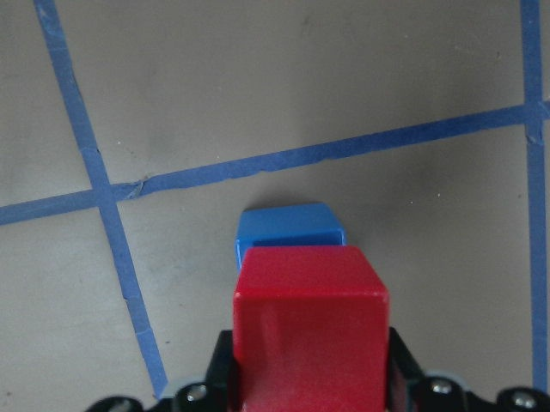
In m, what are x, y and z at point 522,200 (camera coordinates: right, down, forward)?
(0.139, -0.002, 0.227)

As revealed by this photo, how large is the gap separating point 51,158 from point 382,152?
178 millimetres

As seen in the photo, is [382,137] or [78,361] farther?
[78,361]

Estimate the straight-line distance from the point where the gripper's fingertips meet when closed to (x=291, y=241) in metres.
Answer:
0.046

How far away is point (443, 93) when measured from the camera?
21.1 centimetres

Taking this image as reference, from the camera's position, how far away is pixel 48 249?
0.223 m

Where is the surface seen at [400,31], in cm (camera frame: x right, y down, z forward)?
(6.2, -8.8, 20.3)

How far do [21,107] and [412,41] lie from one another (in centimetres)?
20.5

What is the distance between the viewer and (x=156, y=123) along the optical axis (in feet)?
0.686

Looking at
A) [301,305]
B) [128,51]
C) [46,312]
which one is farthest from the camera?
[46,312]

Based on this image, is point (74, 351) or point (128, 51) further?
point (74, 351)

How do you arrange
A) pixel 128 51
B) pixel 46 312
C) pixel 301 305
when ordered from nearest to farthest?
1. pixel 301 305
2. pixel 128 51
3. pixel 46 312

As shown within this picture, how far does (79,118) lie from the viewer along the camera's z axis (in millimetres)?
207

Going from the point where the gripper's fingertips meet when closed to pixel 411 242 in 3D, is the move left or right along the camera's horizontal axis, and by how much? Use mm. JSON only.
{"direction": "right", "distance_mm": 65}

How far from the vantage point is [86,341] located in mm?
238

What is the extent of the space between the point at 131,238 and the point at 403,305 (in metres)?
0.165

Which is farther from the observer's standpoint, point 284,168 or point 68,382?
point 68,382

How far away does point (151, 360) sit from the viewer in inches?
9.56

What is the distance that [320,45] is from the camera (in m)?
0.203

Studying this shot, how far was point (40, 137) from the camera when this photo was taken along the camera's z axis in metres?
0.209

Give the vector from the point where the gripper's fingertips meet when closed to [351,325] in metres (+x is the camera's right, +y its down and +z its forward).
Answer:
(0.012, -0.021, -0.032)

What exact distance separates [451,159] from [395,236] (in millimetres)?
53

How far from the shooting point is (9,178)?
0.213 m

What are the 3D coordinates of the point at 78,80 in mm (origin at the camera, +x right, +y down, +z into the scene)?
(-103, -63, 203)

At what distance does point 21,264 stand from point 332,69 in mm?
204

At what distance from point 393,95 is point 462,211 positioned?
0.256ft

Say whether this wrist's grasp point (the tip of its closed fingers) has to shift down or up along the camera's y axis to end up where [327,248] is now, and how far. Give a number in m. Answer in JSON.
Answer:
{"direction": "up", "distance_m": 0.041}
